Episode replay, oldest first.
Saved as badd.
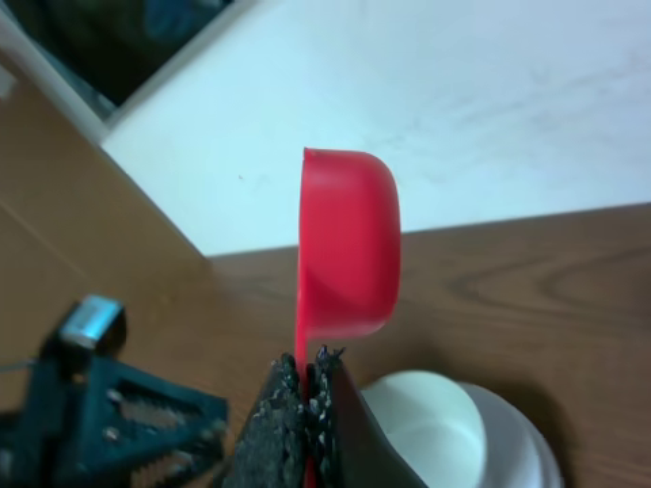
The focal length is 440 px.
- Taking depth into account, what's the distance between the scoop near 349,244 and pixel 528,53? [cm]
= 39.2
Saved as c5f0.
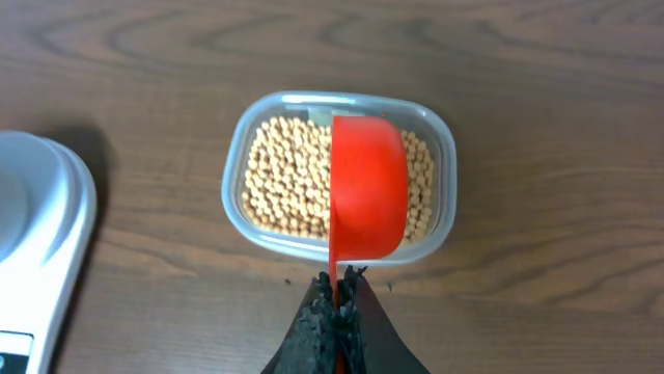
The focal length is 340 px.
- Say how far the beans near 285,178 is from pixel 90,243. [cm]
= 19.5
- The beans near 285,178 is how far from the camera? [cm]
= 24.9
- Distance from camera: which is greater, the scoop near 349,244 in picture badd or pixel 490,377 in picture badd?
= pixel 490,377 in picture badd
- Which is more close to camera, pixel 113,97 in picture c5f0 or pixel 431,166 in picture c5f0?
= pixel 431,166 in picture c5f0
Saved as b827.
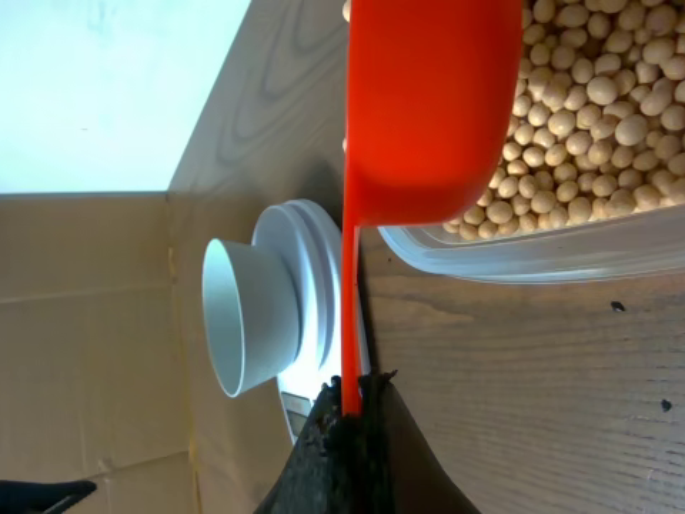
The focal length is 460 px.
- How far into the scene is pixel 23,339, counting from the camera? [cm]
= 94.3
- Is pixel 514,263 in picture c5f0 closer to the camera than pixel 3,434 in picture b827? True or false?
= True
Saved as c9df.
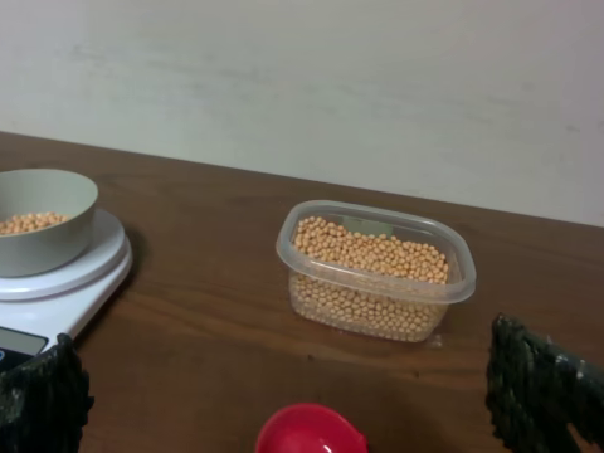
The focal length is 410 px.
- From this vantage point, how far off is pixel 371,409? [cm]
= 29.1
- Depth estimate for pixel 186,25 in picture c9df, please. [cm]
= 54.0
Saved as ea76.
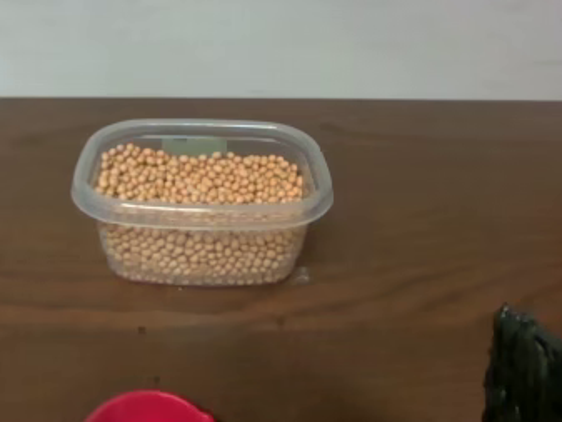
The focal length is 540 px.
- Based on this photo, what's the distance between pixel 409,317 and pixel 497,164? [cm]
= 24.2
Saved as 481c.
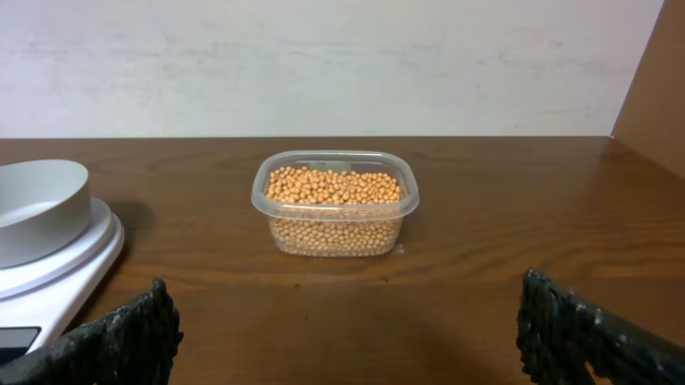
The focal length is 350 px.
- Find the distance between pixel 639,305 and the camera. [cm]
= 30.5
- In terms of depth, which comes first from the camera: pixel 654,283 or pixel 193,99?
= pixel 654,283
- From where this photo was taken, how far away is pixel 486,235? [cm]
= 38.5
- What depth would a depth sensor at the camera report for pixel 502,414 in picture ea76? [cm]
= 9.2
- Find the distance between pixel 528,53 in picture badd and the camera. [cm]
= 40.0
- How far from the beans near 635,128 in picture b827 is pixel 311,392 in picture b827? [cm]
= 30.1
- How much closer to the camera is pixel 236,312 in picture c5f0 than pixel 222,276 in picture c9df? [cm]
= 12.3
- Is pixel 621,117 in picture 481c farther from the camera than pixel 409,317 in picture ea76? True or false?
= True
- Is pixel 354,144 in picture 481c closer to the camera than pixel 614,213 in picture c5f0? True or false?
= False
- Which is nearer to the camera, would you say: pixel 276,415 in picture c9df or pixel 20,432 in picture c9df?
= pixel 20,432 in picture c9df
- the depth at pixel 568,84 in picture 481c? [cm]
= 59.0
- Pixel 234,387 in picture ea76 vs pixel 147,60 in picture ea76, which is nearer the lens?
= pixel 234,387 in picture ea76
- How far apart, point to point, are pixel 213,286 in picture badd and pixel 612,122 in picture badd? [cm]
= 71.0
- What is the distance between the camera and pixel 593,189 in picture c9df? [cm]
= 58.7
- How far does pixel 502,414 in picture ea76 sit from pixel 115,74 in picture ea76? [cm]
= 54.5
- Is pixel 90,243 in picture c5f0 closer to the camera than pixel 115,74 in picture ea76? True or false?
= True
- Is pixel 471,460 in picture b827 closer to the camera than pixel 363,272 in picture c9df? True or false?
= True
